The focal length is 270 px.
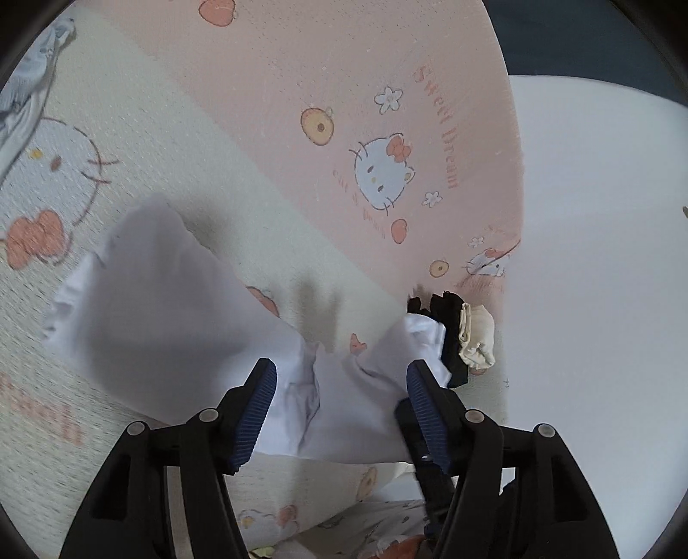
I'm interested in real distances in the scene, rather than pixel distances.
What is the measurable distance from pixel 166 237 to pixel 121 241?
0.113ft

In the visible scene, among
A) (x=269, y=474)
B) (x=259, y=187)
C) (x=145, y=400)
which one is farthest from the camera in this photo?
(x=259, y=187)

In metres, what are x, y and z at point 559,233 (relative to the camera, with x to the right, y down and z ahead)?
(0.828, -0.216, 0.723)

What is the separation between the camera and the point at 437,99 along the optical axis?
0.37 meters

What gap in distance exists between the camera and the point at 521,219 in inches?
26.30

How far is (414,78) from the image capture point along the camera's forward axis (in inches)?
13.15

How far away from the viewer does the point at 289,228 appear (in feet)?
0.92

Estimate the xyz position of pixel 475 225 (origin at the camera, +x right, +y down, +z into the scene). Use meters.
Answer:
(0.392, -0.188, 0.679)

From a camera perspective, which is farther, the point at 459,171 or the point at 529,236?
the point at 529,236

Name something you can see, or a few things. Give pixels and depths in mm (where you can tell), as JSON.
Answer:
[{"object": "white garment", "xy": [164, 301], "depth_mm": 140}, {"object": "pale blue garment", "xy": [26, 86]}, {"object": "cartoon-print bed sheet", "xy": [301, 86], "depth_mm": 313}]

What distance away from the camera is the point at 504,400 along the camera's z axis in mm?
601

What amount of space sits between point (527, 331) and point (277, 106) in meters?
0.93

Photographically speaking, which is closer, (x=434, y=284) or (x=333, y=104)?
(x=333, y=104)

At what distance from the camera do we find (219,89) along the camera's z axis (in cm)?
20.1

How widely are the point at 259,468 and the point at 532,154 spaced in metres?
0.87

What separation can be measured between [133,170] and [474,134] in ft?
1.93

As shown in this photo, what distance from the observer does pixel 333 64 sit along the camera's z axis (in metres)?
0.30

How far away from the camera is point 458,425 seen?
0.07m
